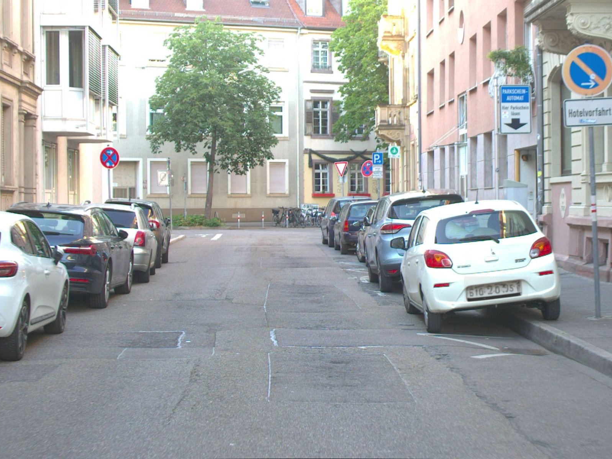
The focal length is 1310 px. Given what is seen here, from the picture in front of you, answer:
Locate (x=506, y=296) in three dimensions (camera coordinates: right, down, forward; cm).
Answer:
(230, 77, 1508)

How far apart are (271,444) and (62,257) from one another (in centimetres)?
715

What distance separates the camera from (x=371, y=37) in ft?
248

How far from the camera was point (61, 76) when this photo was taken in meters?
38.8

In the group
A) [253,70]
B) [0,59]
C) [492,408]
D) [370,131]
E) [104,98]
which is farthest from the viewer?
[370,131]

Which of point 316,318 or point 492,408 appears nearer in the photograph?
point 492,408

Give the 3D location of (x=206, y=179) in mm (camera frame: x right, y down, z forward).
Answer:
(-5922, -2958, 78308)

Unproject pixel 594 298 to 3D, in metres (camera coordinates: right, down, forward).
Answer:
(4.09, 0.98, 18.58)

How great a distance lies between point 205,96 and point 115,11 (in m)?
27.3

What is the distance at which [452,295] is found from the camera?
49.7 feet

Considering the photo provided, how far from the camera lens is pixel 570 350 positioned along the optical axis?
45.2 feet

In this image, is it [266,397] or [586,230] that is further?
[586,230]

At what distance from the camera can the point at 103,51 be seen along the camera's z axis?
36.5m

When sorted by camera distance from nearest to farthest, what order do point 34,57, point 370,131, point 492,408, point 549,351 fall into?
point 492,408 < point 549,351 < point 34,57 < point 370,131

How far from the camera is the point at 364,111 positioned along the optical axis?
253 feet

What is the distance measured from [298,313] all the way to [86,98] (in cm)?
1978

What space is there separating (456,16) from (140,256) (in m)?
23.4

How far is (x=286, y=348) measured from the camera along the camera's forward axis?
14.1 meters

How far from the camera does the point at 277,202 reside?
7996cm

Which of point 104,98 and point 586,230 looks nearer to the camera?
point 586,230

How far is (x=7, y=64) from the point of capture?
1171 inches

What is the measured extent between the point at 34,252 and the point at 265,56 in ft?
192

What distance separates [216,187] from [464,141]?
40.0m
